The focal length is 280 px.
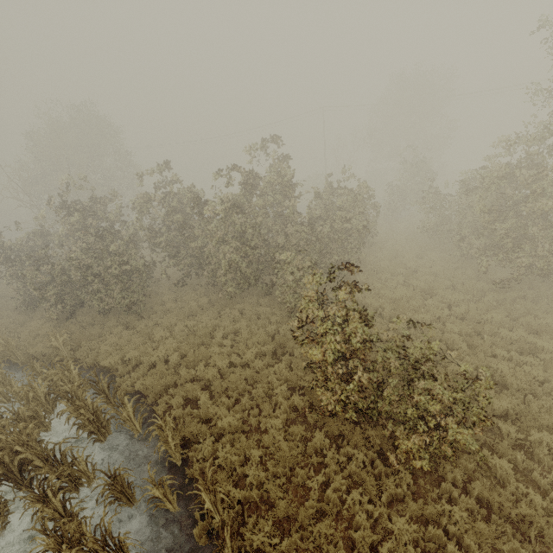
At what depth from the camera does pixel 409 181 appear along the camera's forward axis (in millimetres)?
23750

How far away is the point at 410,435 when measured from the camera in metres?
5.89

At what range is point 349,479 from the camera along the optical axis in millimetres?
6324

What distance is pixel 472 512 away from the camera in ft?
18.4

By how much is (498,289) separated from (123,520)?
49.4 feet

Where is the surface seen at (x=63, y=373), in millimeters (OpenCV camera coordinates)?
(-7775, 3549, 10094)

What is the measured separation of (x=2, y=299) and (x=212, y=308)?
16686 millimetres

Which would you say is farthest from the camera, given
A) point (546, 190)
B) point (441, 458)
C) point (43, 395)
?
point (546, 190)

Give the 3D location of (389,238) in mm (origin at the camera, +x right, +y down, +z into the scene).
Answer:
(8666, -2889, 21250)

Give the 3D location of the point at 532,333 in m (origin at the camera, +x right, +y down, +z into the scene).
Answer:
(9.37, 2.10, 10.11)

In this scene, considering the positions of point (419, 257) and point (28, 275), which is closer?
point (28, 275)

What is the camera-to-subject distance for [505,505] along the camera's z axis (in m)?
5.47

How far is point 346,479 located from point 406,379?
2712 millimetres

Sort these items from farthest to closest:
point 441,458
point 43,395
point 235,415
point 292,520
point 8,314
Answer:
1. point 8,314
2. point 43,395
3. point 235,415
4. point 441,458
5. point 292,520

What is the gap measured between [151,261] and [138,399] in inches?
358

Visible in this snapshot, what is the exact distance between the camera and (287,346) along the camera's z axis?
10500 mm

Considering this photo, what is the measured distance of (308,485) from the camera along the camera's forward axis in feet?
20.5

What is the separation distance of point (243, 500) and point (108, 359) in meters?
7.58

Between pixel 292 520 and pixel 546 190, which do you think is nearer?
pixel 292 520

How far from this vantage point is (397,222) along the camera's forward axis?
965 inches

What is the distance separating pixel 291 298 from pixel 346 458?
6.47m

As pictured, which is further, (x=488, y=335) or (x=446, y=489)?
(x=488, y=335)
